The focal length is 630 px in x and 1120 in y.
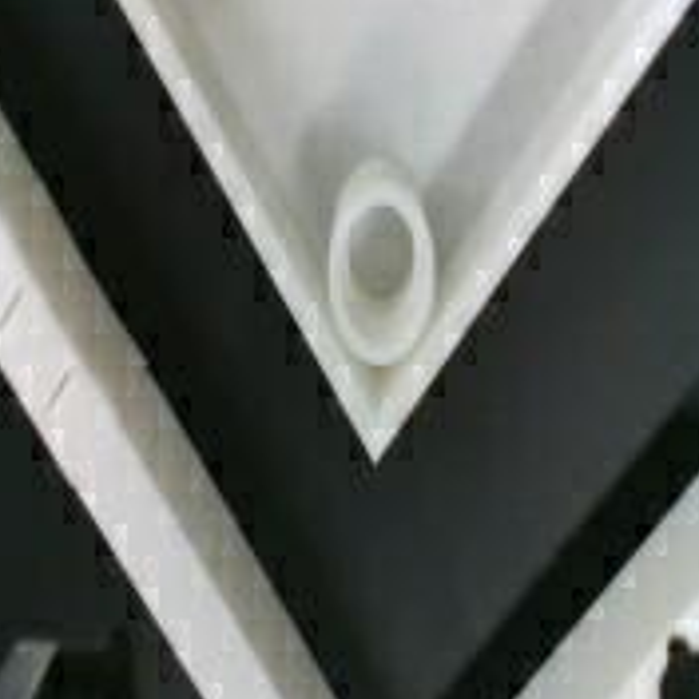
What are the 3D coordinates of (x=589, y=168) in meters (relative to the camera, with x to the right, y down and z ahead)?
(0.082, -0.035, 0.214)

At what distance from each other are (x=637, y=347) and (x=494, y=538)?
0.065 meters

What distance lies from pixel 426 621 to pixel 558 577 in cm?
5.1

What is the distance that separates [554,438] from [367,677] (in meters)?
0.090

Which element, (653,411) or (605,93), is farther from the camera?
(653,411)

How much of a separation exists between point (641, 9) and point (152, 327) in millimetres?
170

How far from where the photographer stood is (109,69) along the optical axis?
0.212m

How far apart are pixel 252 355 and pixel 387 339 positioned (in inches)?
2.16

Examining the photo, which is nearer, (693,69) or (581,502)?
(693,69)

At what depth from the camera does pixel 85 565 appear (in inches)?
9.69

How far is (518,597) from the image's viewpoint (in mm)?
243

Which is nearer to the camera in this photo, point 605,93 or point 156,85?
point 605,93

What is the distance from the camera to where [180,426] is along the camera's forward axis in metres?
0.232

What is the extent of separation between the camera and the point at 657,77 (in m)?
0.208

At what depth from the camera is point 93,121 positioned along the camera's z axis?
21.5 cm

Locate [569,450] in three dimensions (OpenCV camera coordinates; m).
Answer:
(0.082, 0.021, 0.232)

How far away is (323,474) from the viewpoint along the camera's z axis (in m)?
0.235

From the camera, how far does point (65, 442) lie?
206 millimetres

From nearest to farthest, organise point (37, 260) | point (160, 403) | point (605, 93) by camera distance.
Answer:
point (605, 93) → point (37, 260) → point (160, 403)

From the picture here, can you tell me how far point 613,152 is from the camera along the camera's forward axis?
0.213 meters

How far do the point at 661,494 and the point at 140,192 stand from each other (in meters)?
0.199

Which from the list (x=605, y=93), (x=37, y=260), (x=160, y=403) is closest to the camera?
(x=605, y=93)

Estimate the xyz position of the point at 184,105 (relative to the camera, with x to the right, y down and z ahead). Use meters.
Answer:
(-0.049, -0.041, 0.186)
